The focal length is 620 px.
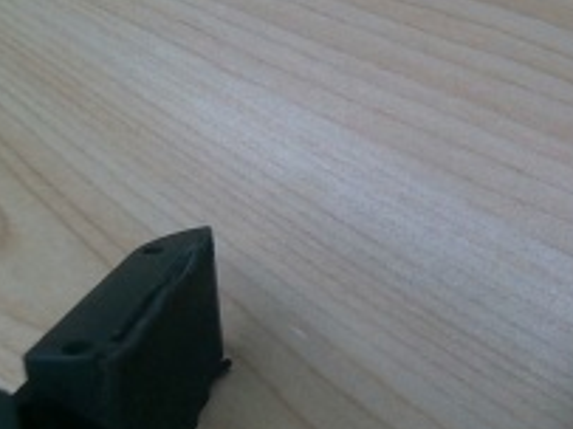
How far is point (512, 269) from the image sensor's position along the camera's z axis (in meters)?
0.107

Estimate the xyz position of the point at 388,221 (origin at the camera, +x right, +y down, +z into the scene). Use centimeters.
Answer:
(2.0, 0.1, 11.5)

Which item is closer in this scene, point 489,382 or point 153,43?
point 489,382

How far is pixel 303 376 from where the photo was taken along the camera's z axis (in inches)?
4.07

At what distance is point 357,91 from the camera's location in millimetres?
132

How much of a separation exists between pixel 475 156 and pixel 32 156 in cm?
9.0

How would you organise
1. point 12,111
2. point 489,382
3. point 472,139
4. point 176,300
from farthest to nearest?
1. point 12,111
2. point 472,139
3. point 489,382
4. point 176,300

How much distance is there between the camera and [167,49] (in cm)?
14.6

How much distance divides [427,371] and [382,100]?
0.193 ft

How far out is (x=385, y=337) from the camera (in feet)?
0.342

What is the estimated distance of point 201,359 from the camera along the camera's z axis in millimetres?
85

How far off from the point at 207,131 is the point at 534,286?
73 millimetres

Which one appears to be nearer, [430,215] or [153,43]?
[430,215]

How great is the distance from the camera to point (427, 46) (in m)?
0.136

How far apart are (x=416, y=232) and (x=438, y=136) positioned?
0.91 inches

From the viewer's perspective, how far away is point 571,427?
92 mm

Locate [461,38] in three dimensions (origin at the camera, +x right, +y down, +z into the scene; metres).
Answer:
(0.040, -0.040, 0.136)

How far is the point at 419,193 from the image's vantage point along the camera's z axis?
4.62 inches

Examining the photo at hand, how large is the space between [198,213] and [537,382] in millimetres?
69

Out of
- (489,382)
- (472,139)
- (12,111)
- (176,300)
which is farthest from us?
(12,111)

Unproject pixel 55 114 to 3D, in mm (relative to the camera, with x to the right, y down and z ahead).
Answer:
(-48, -21, 140)

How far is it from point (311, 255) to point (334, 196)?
13 millimetres
